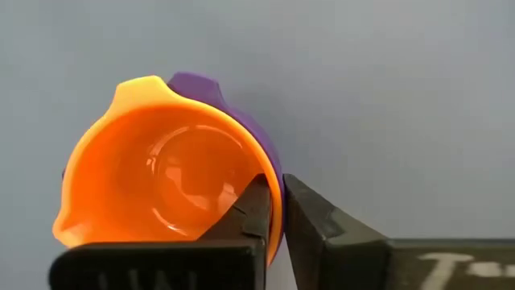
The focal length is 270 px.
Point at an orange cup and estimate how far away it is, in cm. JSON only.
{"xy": [166, 160], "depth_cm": 12.8}
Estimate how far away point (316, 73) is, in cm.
14.8
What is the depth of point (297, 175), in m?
0.151
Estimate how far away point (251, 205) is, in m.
0.077
